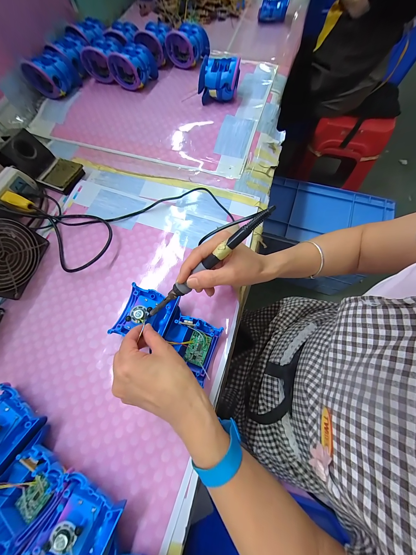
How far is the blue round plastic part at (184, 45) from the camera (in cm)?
51.9
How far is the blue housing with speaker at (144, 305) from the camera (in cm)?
30.5
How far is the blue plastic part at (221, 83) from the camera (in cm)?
46.1
